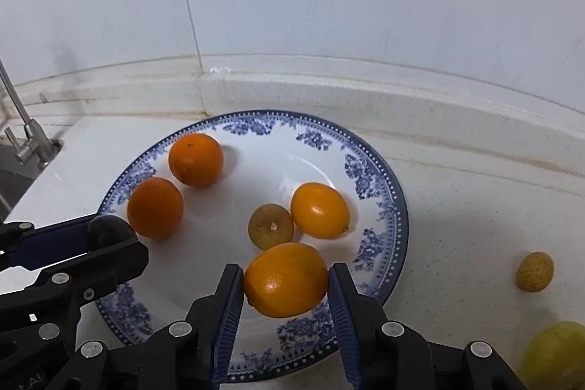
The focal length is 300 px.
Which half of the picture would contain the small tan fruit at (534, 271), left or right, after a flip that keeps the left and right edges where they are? right
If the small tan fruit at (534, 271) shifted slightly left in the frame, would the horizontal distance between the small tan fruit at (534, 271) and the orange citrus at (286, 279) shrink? yes
